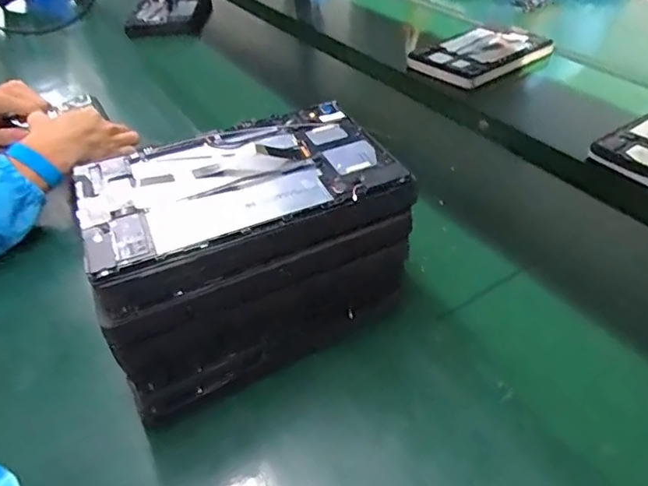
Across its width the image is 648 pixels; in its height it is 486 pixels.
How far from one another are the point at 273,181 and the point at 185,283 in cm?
11.0

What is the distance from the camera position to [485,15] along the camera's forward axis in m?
1.534

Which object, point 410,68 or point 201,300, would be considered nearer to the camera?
point 201,300

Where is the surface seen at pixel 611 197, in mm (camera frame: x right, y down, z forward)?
(354, -56, 634)

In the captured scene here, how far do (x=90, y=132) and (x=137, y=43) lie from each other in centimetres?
83.6

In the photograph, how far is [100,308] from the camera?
35.1 centimetres

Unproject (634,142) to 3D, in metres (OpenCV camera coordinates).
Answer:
(0.416, -0.134, 0.687)

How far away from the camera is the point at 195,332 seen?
1.277ft

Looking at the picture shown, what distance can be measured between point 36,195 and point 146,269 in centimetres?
37.6

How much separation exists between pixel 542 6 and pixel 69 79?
4.431 feet

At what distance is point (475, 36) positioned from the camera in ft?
3.457

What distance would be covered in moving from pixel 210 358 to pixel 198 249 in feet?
0.321

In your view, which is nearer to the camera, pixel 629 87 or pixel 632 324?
pixel 632 324

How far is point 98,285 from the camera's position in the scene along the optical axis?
344 millimetres

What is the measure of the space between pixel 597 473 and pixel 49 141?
0.746 metres

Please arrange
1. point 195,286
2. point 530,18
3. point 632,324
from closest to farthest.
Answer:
point 195,286 < point 632,324 < point 530,18

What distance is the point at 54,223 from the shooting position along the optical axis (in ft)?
2.307

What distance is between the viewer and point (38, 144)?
69.7 centimetres

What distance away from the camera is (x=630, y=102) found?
1132 mm

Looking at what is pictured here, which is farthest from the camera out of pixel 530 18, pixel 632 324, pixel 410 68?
pixel 530 18

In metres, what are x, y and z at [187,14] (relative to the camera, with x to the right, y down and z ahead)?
(-0.377, -0.630, 1.453)

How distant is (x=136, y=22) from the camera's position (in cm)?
139.0

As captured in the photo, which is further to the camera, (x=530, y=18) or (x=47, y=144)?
(x=530, y=18)
